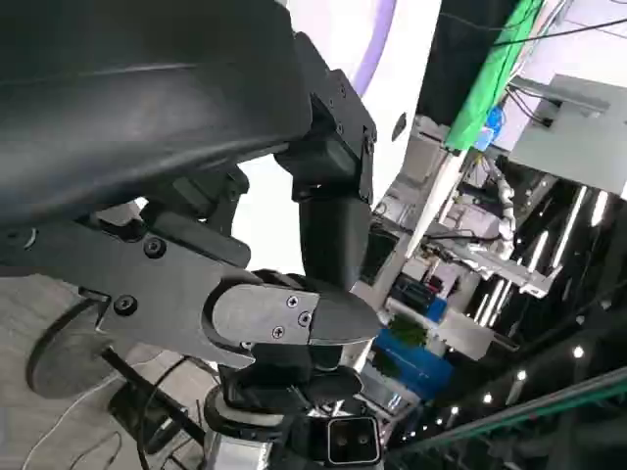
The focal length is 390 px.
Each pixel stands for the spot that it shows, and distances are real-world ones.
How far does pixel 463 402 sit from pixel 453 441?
444 mm

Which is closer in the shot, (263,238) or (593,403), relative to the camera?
(263,238)

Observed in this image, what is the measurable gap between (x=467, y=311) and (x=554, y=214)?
1676 mm

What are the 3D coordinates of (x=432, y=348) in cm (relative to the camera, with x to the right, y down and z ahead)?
(148.0, 146.2, 501.5)

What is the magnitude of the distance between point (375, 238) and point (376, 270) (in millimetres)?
236

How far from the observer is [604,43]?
1.78 m

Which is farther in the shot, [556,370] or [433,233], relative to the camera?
[556,370]

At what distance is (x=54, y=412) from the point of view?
127.8 centimetres

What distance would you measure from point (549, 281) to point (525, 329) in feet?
9.08

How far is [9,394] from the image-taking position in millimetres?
1081

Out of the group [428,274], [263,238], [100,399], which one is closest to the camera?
[263,238]

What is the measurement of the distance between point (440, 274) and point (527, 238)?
1.32 meters

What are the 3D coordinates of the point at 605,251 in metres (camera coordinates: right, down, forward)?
(2.979, 0.154, 3.958)

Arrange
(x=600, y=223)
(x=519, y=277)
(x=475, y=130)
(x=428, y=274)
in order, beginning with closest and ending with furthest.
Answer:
(x=475, y=130) < (x=519, y=277) < (x=600, y=223) < (x=428, y=274)

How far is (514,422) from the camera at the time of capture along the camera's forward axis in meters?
3.51

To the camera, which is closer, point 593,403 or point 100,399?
point 100,399

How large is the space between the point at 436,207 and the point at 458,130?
552 mm

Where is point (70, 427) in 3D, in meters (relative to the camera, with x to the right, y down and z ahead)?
(-0.901, 0.696, 1.381)

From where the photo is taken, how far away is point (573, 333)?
3681mm

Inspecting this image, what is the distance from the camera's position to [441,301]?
16.392 feet

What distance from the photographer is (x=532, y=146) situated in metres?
1.35

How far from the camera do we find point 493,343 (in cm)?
474.1

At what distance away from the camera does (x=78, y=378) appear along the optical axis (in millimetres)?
1279
